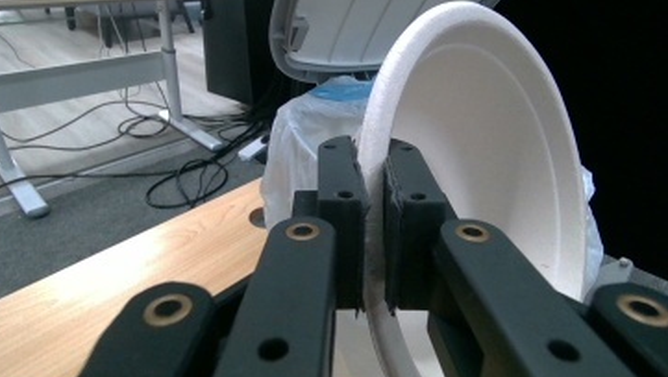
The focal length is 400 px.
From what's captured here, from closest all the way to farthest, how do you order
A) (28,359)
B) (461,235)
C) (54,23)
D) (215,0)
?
(461,235) → (28,359) → (215,0) → (54,23)

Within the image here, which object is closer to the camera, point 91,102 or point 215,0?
point 215,0

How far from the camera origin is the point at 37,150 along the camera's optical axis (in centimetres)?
183.5

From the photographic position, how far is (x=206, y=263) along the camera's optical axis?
50.1cm

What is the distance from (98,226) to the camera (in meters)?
1.479

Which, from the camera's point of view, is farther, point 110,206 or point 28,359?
point 110,206

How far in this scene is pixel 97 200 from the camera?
159.3 centimetres

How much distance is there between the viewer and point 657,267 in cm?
120.9

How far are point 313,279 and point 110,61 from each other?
6.806 ft

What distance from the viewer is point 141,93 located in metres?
2.450

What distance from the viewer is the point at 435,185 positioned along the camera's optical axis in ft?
0.293

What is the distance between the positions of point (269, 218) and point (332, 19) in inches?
6.36

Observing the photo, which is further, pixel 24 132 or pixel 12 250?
pixel 24 132

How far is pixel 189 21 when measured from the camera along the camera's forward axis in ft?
12.398

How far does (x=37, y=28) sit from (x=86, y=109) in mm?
1823

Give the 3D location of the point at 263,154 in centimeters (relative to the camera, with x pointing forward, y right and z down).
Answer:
(197.9, -34.5, -16.9)

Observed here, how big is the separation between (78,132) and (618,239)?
2345mm

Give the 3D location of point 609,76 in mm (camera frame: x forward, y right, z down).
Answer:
(1040, 731, -297)

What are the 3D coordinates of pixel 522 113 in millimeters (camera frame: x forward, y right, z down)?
(195, 93, -37)

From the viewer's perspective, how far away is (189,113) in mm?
2316

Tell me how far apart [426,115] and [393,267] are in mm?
116

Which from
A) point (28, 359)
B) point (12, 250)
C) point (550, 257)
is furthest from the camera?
point (12, 250)

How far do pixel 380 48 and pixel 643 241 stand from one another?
1.264 m
